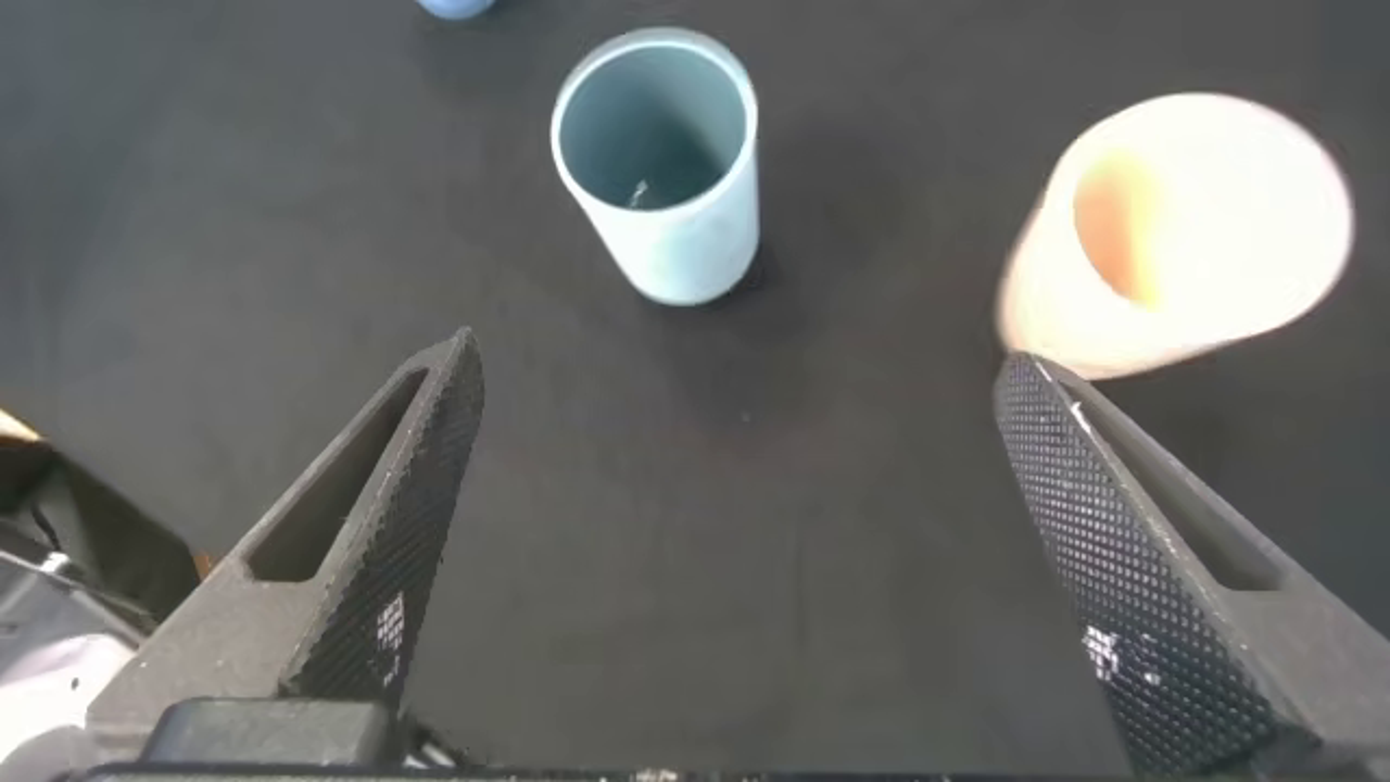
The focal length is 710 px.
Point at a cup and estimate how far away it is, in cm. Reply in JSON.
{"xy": [1184, 246], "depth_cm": 25.7}
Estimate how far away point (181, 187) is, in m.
0.392
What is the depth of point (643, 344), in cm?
33.7
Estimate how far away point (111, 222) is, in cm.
39.4
